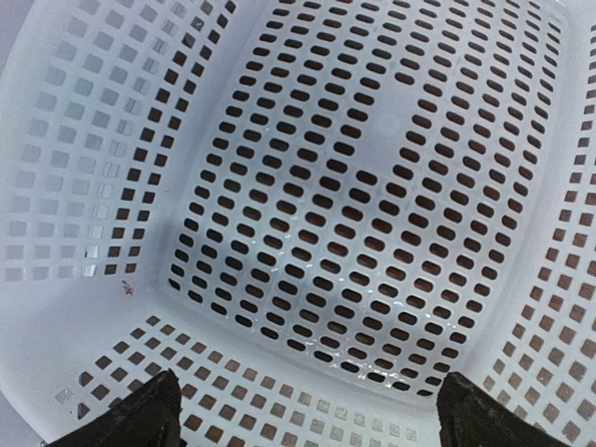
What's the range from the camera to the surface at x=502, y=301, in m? About 0.144 m.
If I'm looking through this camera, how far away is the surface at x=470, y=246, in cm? About 14.6 cm.
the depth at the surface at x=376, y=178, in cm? About 15.1 cm.
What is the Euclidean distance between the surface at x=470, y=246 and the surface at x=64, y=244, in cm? About 19.9 cm.
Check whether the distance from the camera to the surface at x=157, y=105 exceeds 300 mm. No.
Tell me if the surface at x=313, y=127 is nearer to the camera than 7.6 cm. No.
